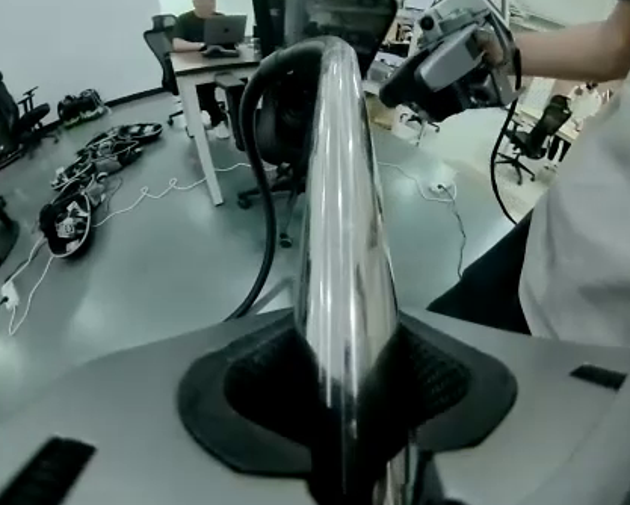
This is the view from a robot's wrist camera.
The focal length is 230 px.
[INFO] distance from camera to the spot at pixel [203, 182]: 143.2cm
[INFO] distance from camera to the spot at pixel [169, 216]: 123.9cm
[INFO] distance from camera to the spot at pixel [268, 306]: 96.6cm
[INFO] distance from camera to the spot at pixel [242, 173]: 150.6cm
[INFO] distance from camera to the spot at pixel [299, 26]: 43.5cm
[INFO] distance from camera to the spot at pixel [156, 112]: 222.4cm
